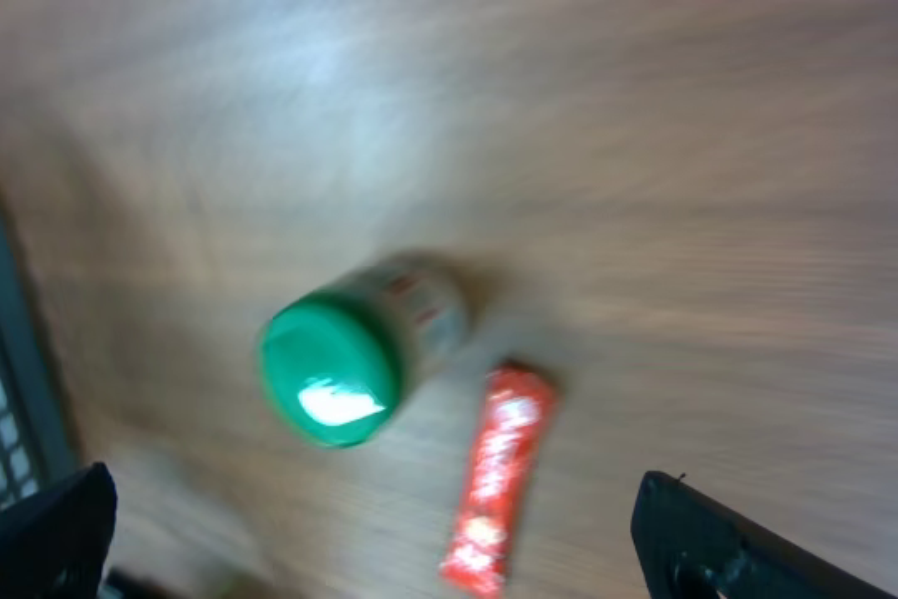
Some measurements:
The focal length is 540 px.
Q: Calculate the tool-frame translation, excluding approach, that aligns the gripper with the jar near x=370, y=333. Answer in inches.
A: Shift 0.1 in to the left and 1.2 in down.
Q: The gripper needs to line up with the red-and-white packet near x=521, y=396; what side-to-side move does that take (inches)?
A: 2.8 in to the right, roughly.
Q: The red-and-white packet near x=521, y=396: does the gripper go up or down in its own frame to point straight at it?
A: It's down.
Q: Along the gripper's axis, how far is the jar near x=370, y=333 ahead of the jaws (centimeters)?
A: 11.8 cm more.
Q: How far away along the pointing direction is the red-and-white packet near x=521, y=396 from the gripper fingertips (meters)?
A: 0.149 m in the pointing direction.
